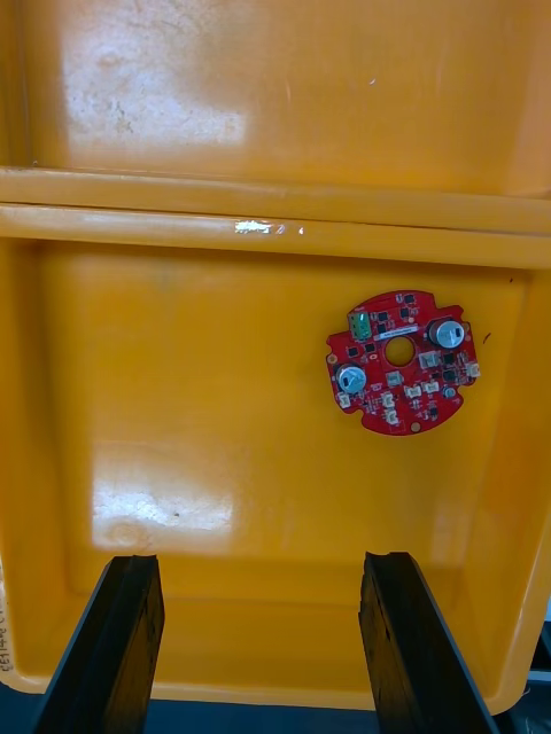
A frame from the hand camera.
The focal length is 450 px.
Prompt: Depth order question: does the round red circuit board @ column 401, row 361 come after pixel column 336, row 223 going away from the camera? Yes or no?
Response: Yes

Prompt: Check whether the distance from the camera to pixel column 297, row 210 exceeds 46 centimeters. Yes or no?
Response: No

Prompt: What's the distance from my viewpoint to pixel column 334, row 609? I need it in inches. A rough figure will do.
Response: 14 inches

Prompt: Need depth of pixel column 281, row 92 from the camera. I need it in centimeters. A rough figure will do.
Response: 25 centimeters

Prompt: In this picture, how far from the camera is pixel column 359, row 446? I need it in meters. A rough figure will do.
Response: 0.31 meters

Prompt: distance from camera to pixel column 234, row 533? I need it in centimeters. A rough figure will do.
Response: 33 centimeters

